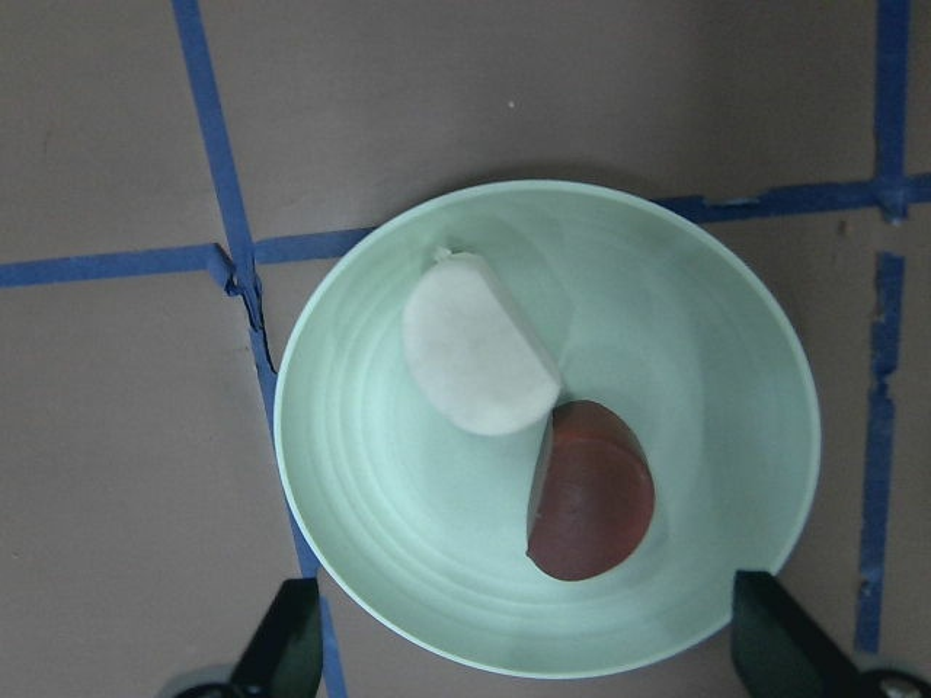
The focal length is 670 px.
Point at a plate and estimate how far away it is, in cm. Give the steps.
Location: (698, 364)
Edges: (365, 610), (727, 248)
Size in pixels = √((727 − 365)² + (610 − 248)²) = 512 px
Real size ≈ 19.6 cm
Depth = focal length × real size ÷ size in pixels = 670 × 19.6 ÷ 512 = 25.6 cm
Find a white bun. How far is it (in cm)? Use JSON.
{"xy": [476, 361], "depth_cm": 23.6}
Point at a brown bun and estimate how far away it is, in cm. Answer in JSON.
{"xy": [591, 489], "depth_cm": 23.2}
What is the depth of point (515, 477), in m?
0.28
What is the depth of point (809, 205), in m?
0.23
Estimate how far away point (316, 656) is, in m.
0.14
